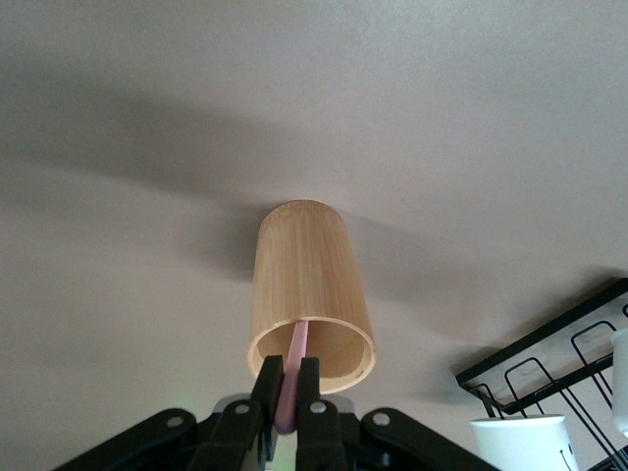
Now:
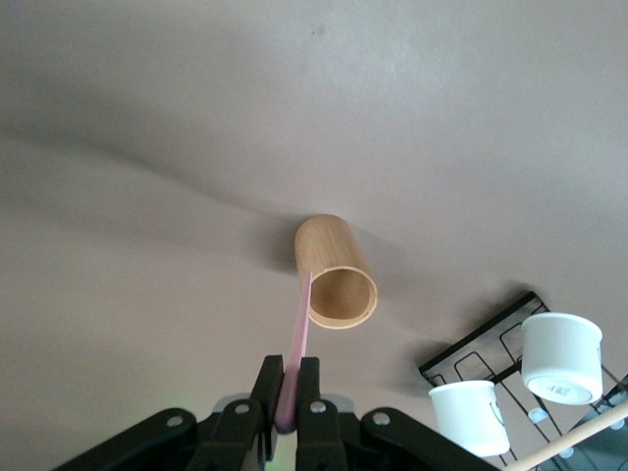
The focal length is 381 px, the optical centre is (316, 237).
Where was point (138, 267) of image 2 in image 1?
[52, 289]
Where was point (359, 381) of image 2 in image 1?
[377, 392]
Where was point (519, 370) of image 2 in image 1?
[597, 373]
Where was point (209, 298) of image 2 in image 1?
[159, 318]
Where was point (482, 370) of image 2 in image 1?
[539, 376]
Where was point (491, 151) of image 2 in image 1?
[574, 67]
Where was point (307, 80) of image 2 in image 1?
out of view
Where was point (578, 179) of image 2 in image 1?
out of view
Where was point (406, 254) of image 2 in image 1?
[429, 243]
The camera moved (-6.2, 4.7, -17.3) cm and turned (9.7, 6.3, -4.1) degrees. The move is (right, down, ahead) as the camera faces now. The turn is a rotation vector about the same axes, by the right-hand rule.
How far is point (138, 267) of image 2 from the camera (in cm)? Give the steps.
Match in image 1: (52, 289)
Lens distortion: small
Corrected for the turn = (52, 289) rotated by (-9.7, -6.3, 4.1) degrees = (-33, 341)
Parallax in x = -33 − 138 = -171 px
Pixels from centre = -33 − 316 = -349 px
Depth = (focal length × move right − pixels from centre × move ahead) / parallax = (381 × (-6.2) − (-349) × (-17.3)) / (-171) = (-2362.2 − 6037.7) / (-171) = -8399.9 / (-171) = 49.1 cm
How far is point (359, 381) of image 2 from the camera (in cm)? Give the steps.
Match in image 1: (377, 392)
Lens distortion: small
Corrected for the turn = (377, 392) rotated by (-9.7, -6.3, 4.1) degrees = (324, 474)
Parallax in y = 474 − 381 = 93 px
Pixels from centre = 474 − 237 = 237 px
Depth = (focal length × move down − pixels from centre × move ahead) / parallax = (381 × 4.7 − 237 × (-17.3)) / 93 = (1790.7 − (-4100.1)) / 93 = 5890.8 / 93 = 63.3 cm
